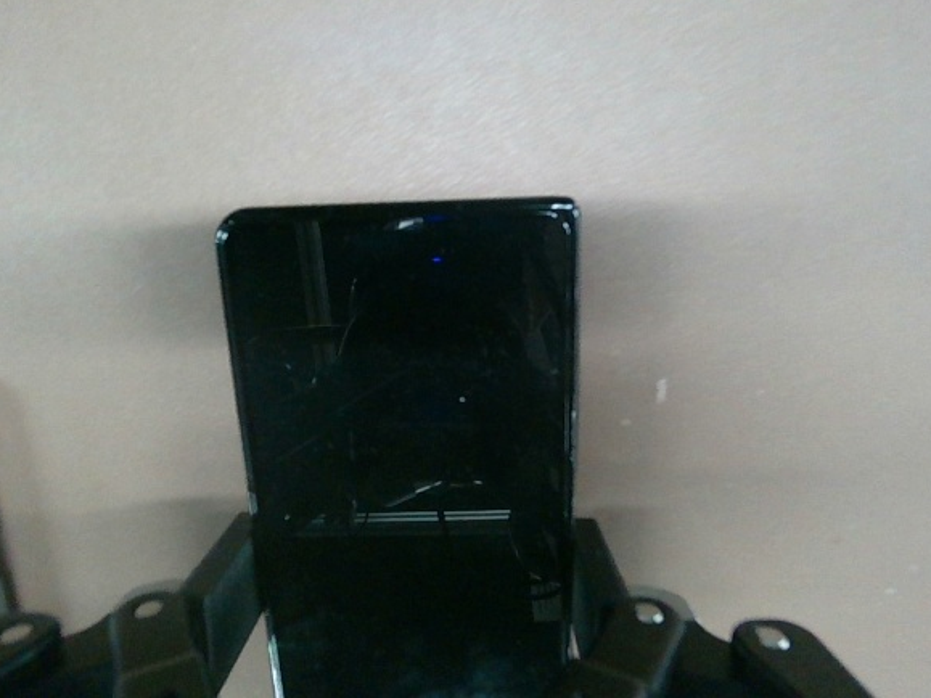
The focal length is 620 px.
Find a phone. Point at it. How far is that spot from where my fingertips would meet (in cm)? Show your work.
Where the fingertips would meet: pixel (423, 541), depth ≈ 16.4 cm
Phone: pixel (401, 335), depth ≈ 12.3 cm
Forward = object depth − fingertip depth = 12.3 − 16.4 = -4.1 cm
Right of the fingertips ≈ -0.2 cm
Down from the fingertips ≈ -5.6 cm
Straight-line distance = √(forward² + right² + down²) = √((-4.1)² + (-0.2)² + (-5.6)²) = 6.9 cm
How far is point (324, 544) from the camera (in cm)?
13.4
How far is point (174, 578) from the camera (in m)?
0.165
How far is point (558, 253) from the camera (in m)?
0.120
